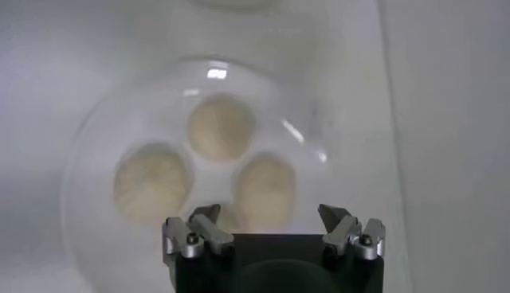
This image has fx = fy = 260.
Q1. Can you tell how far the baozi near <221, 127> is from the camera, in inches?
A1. Close to 12.9in.

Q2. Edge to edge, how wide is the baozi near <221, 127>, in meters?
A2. 0.081m

